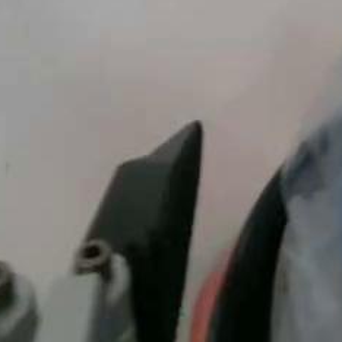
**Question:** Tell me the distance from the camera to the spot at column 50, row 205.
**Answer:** 42.6 cm

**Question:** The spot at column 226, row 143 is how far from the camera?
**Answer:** 47.2 cm

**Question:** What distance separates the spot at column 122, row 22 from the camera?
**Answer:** 42.1 cm

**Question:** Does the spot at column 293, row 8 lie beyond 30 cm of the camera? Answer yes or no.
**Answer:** Yes

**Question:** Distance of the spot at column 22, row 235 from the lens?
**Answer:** 42.2 cm

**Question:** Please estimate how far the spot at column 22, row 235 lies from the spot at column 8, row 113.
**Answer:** 7.7 cm

